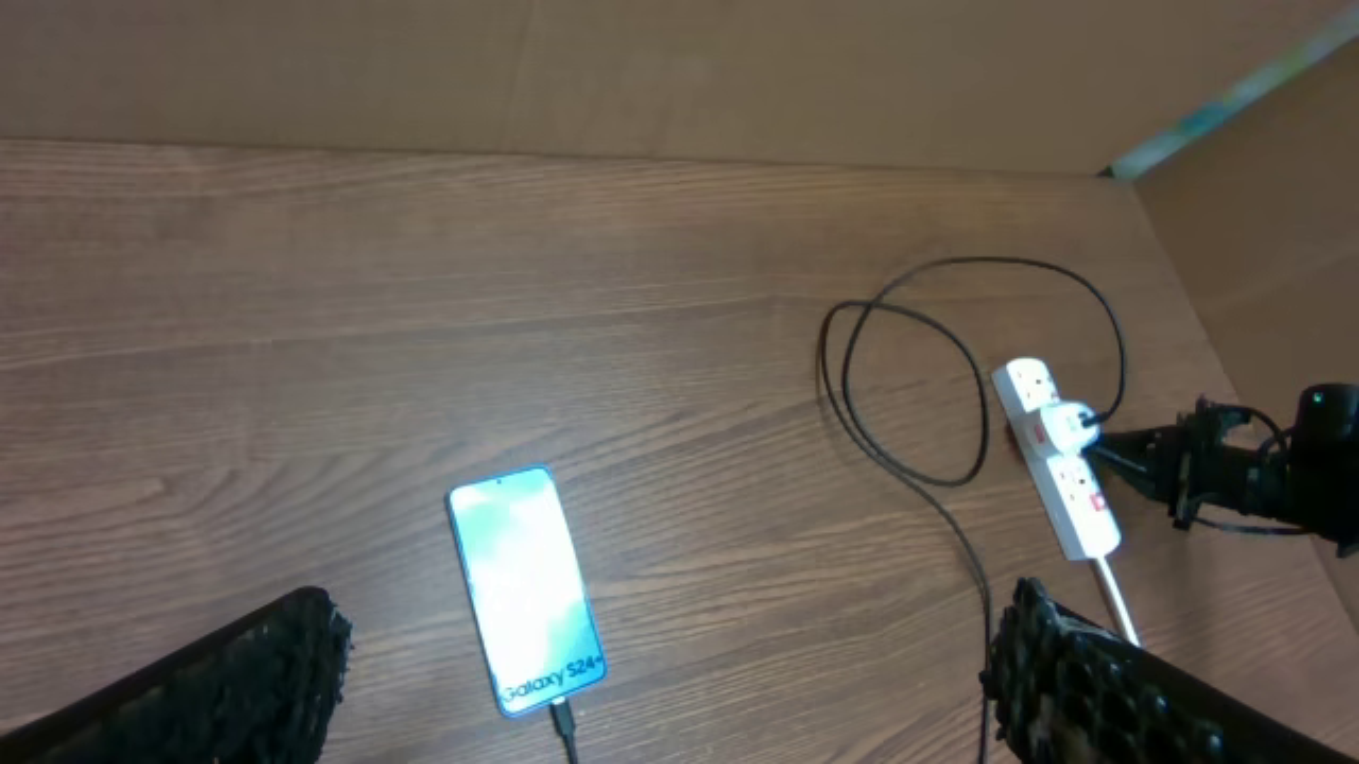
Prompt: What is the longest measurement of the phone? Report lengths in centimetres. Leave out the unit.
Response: 15.5

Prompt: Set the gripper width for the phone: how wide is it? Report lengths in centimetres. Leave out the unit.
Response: 7.6

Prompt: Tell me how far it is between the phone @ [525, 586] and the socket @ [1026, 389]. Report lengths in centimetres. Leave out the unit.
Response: 53.3

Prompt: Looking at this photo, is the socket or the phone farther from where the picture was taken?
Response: socket

